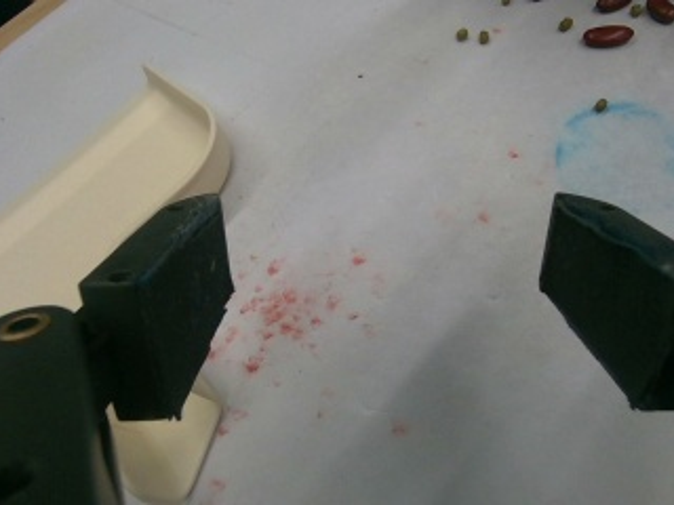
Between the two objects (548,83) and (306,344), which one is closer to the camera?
(306,344)

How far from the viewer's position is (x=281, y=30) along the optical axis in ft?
0.816

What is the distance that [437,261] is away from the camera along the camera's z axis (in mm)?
153

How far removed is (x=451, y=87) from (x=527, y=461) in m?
0.145

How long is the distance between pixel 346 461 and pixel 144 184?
0.155m

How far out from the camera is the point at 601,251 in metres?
0.083

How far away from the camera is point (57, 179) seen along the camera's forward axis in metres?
0.237

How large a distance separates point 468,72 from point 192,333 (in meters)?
0.161

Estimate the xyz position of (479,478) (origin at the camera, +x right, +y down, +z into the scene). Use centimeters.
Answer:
(3.8, 6.0, 11.8)

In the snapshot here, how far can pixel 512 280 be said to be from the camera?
0.141m

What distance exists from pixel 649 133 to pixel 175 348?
0.164 meters

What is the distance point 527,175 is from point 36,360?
0.149m

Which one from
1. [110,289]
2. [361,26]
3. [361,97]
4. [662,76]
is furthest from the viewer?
[361,26]

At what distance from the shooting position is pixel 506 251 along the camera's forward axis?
147mm

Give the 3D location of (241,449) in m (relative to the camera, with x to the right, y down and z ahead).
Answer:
(-0.029, 0.060, 0.142)

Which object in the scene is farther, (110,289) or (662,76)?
(662,76)

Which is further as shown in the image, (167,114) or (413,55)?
(167,114)

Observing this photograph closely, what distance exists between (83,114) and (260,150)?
0.421 feet

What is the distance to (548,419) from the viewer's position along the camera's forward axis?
0.119 m

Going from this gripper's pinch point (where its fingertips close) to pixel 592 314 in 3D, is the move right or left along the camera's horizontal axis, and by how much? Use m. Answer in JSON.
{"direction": "right", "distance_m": 0.040}

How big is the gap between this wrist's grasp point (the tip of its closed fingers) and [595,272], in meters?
0.046

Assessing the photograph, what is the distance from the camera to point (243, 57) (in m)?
0.246

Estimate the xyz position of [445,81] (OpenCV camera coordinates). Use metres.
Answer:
(0.047, -0.073, 0.193)

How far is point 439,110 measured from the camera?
18.6 centimetres

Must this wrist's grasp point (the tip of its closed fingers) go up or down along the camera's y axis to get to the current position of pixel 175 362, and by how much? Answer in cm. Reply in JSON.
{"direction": "down", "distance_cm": 2.5}

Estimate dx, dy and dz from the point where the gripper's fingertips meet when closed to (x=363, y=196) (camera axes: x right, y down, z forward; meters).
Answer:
(0.000, -0.017, 0.068)

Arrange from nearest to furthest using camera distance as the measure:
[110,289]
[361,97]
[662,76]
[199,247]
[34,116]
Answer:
1. [110,289]
2. [199,247]
3. [662,76]
4. [361,97]
5. [34,116]
